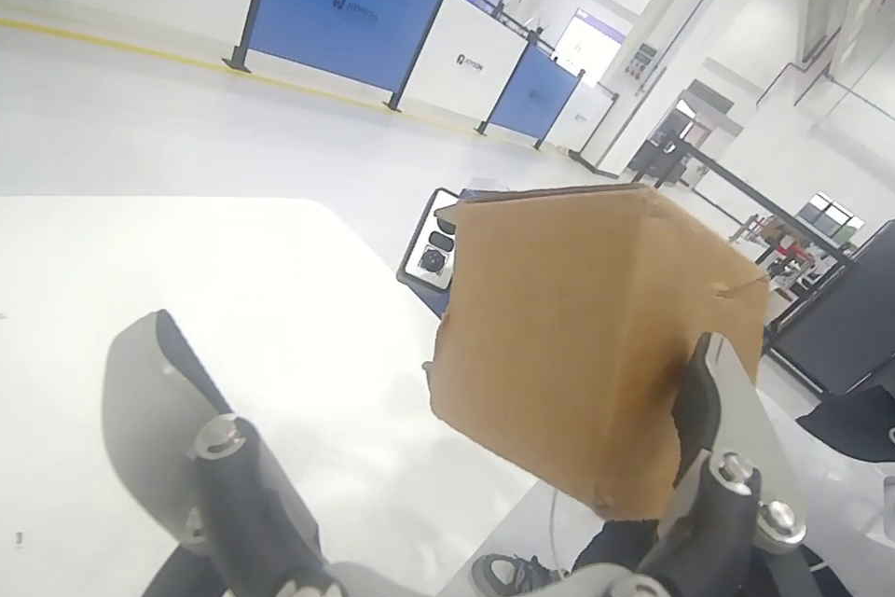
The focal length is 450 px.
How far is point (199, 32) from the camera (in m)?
2.695
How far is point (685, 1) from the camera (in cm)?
514.7
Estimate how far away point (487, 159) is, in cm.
438.5
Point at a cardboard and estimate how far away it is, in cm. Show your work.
Position in the image: (584, 297)
Edge pixels: (498, 454), (659, 193)
Span in the image = sqrt((659 - 498)^2 + (454 - 193)^2) = 307 px
Real span ≈ 9.2 cm
Depth = focal length * real span / span in the image = 450 * 9.2 / 307 = 13.5 cm
